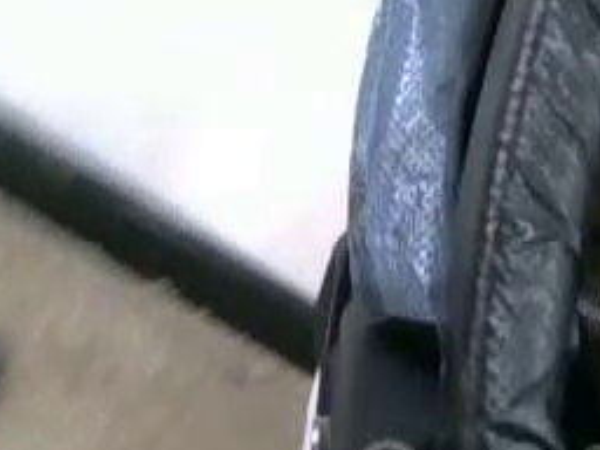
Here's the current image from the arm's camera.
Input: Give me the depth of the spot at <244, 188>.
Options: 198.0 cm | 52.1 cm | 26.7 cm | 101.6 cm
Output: 52.1 cm
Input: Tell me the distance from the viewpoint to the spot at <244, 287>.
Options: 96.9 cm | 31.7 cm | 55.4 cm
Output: 55.4 cm
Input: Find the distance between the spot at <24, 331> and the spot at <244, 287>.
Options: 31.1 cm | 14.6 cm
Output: 14.6 cm
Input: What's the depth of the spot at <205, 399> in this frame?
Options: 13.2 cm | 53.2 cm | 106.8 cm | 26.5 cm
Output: 53.2 cm
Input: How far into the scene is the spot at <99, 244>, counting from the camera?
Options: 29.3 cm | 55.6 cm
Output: 55.6 cm
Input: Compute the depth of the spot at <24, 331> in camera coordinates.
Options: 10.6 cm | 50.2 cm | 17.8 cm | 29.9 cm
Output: 50.2 cm
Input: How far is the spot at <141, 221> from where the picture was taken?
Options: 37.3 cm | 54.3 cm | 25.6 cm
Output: 54.3 cm
